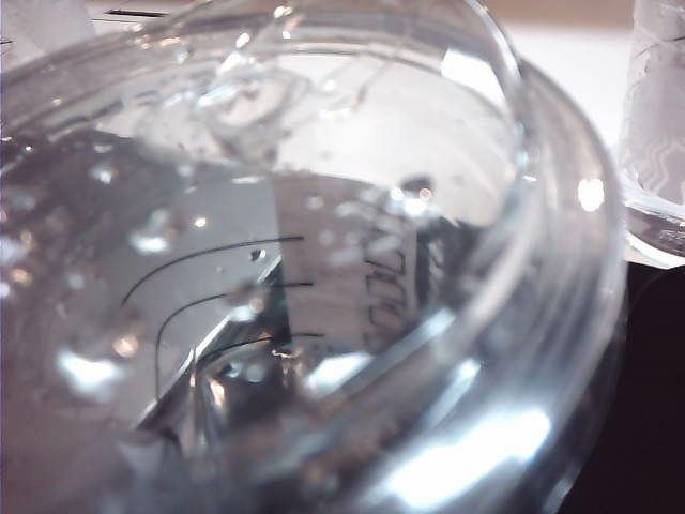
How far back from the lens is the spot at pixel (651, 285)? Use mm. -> Roughly 180 mm from the viewpoint.
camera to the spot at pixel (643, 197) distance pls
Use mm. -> It's 185 mm away.
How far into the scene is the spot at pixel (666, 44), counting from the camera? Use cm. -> Approximately 14.6 cm.
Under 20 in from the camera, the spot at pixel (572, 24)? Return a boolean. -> True
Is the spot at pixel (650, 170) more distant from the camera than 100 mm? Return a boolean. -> True
